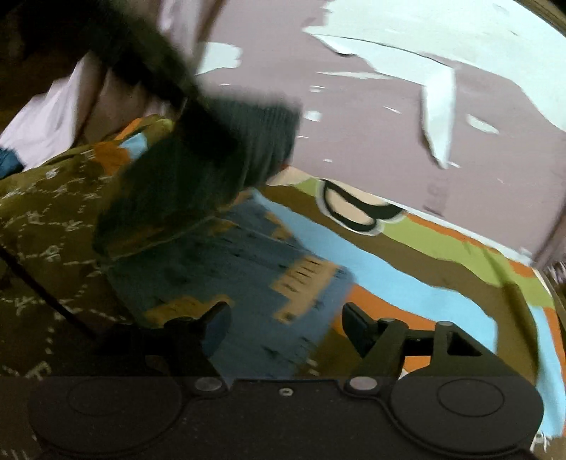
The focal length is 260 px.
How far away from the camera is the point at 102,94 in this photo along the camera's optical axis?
0.426m

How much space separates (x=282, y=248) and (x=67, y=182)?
0.376 m

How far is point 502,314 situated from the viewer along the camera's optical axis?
0.237 m

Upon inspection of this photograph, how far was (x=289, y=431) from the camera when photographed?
42mm

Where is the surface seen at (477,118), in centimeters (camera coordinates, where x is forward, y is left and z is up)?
(35.0, -34.8, 23.0)

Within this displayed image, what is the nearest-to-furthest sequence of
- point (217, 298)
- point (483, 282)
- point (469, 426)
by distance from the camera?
point (469, 426) → point (217, 298) → point (483, 282)

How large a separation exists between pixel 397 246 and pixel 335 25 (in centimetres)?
42.5

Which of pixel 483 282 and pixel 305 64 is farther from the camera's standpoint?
pixel 305 64

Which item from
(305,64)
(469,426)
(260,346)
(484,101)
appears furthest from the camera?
(305,64)

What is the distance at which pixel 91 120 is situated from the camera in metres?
0.449

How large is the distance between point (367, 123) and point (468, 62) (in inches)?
9.77

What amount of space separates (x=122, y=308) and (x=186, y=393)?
185mm

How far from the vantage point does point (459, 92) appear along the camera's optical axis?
1.125ft

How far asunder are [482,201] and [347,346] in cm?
43.2

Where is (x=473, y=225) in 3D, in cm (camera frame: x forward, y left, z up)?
(44.3, -38.1, 3.6)

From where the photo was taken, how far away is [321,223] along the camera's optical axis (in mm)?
357

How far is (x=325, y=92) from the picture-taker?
44.8cm

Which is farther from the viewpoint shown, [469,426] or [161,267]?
[161,267]

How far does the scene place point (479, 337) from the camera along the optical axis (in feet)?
0.701

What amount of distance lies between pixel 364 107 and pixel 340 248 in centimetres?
29.9

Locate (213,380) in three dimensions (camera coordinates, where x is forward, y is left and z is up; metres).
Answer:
(0.055, 0.018, -0.033)

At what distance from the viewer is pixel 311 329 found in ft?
0.684

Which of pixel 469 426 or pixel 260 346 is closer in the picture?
pixel 469 426
